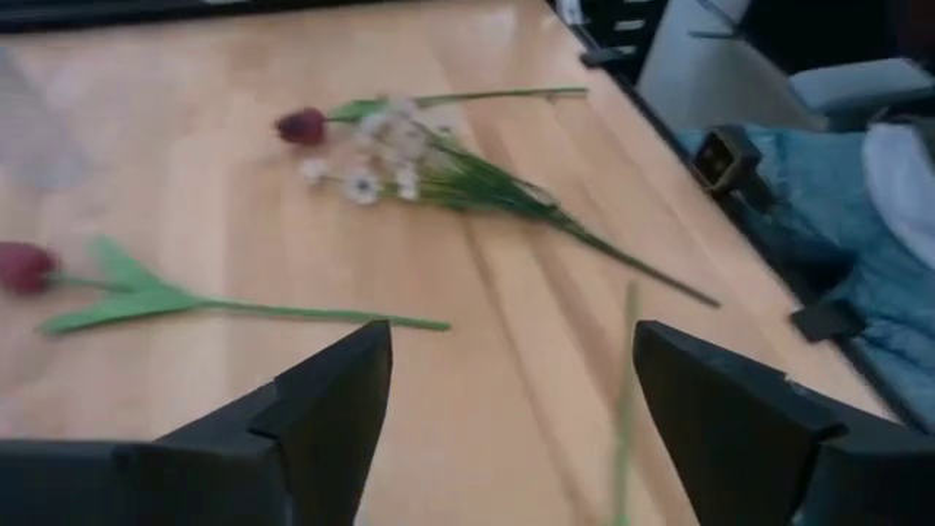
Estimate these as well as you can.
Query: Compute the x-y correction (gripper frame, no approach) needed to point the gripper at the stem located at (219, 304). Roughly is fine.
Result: Left 19 centimetres and down 9 centimetres.
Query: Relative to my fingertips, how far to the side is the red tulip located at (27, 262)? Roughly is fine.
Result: Left 32 centimetres.
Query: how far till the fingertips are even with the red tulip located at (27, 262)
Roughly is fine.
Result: 21 centimetres.
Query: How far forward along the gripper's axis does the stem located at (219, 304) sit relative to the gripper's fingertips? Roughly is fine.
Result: 21 centimetres.
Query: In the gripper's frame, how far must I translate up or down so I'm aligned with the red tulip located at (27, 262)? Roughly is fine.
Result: Down 5 centimetres.
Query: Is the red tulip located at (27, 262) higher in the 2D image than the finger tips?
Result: Yes.
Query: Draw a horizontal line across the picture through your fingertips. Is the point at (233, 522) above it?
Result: No.
